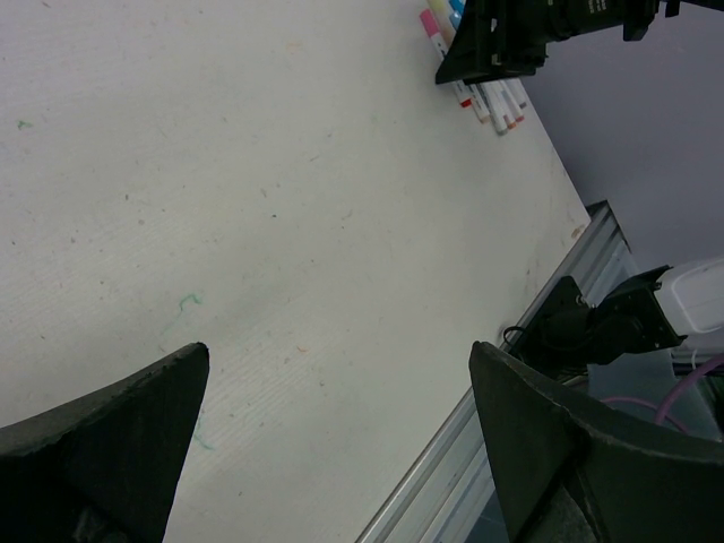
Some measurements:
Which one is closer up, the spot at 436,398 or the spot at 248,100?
the spot at 248,100
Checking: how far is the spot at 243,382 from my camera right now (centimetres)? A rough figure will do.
about 32 centimetres
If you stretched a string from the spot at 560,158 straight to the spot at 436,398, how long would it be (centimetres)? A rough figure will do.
about 48 centimetres
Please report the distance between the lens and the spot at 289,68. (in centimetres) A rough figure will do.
about 40 centimetres
